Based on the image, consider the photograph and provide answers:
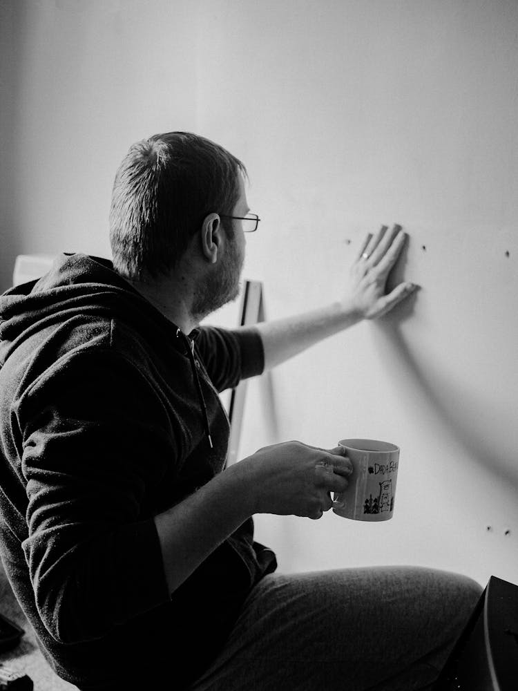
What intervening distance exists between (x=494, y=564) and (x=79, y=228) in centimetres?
167

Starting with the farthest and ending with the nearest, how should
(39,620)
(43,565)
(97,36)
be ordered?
(97,36) → (39,620) → (43,565)

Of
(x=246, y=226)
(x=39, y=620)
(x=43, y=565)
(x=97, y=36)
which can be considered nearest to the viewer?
(x=43, y=565)

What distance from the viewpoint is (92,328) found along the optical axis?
2.86ft

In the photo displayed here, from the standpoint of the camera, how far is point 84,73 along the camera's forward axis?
6.97 ft

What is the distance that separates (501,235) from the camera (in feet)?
3.75

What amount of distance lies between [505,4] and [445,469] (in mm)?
848

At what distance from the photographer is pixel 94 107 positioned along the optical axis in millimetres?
2104

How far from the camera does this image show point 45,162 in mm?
2355

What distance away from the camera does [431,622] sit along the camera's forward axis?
3.54ft

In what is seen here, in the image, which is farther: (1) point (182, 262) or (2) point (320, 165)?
(2) point (320, 165)

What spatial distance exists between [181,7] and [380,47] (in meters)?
0.71

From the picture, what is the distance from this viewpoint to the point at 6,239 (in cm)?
261

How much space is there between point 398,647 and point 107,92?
1.77 meters

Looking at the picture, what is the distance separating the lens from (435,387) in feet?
4.24

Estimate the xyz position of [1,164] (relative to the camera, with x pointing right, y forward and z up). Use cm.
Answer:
(-102, 257, 72)

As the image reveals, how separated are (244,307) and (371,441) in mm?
711

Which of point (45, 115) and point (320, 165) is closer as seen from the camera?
point (320, 165)

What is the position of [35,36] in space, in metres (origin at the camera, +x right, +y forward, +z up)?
(-0.80, 2.30, 1.10)

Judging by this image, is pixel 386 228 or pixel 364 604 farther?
pixel 386 228

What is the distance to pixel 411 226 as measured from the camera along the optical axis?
4.20 feet

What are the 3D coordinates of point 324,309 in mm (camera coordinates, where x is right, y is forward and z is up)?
(146, 1429, 79)

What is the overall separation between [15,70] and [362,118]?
64.9 inches
